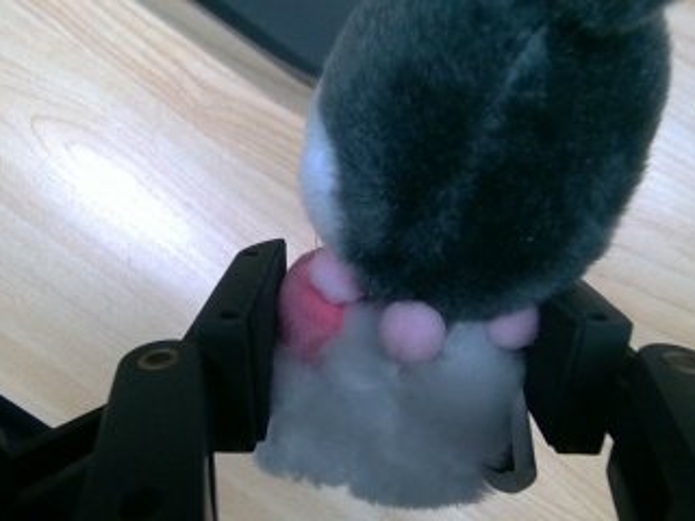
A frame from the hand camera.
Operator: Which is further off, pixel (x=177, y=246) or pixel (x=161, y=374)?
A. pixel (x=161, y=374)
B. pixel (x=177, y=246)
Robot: B.
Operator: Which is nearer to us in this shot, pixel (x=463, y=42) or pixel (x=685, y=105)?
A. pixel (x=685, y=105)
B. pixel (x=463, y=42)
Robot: B.
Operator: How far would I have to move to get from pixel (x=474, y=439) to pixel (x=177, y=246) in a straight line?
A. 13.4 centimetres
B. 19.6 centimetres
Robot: B.
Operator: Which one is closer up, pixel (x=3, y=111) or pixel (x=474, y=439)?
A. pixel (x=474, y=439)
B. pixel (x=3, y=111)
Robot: A.
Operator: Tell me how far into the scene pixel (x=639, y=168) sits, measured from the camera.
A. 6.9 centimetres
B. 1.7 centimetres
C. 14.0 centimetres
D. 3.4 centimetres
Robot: A.
